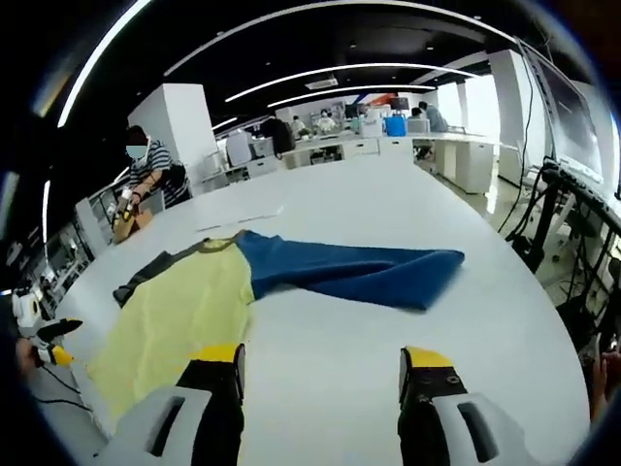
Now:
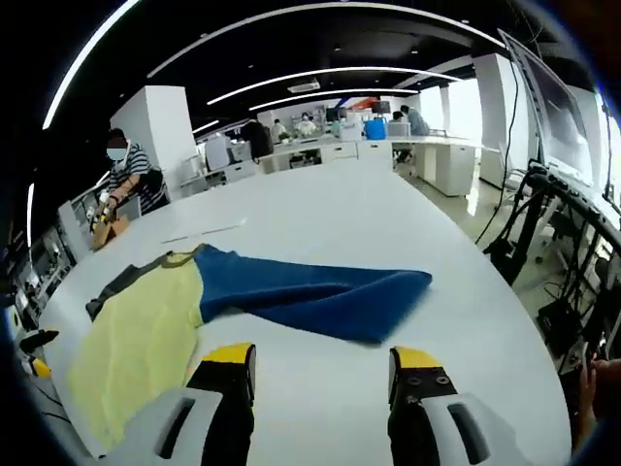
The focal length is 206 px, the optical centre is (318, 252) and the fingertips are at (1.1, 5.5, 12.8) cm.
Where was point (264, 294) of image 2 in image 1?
[314, 271]
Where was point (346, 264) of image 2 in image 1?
[386, 246]
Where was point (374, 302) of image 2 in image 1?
[417, 276]
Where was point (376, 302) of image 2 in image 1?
[419, 276]
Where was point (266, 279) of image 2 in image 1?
[314, 258]
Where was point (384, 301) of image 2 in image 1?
[426, 275]
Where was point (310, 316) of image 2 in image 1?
[360, 289]
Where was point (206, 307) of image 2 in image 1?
[258, 284]
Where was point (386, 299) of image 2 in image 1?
[427, 273]
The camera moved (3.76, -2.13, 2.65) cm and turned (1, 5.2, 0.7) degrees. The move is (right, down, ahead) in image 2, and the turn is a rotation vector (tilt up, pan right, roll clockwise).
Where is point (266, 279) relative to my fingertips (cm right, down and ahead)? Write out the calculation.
Match in image 1: (314, 258)
Lens distortion: too large to triangulate
Estimated depth: about 27.7 cm
Right of the camera: about -7.2 cm
Down from the camera: about 3.7 cm
Offset = (right, down, depth) - fingertips = (-7.2, 3.7, 27.7) - (1.1, 5.5, 12.8) = (-8.3, -1.8, 14.9) cm
Would closing now pinch that exact spot? no
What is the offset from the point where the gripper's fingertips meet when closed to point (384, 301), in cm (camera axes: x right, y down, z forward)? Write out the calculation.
Match in image 1: (426, 275)
Lens distortion: small
With the camera's turn undone = (426, 275) rotated by (-1, -5.2, -0.7) degrees = (404, 276)
Shift in y = 276 - 301 = -25 px
Pixels from centre = 276 - 252 = 24 px
Depth = (focal length * move down - pixels from centre * move ahead) / shift = (206 * (-2.13) - 24 * 2.65) / (-25) = (-438.78 - 63.6) / (-25) = -502.38 / (-25) = 20.1 cm
Right of the camera: about 6.8 cm
Down from the camera: about 5.1 cm
Offset = (right, down, depth) - fingertips = (6.8, 5.1, 20.1) - (1.1, 5.5, 12.8) = (5.7, -0.4, 7.3) cm
Would closing now pinch that exact spot? no
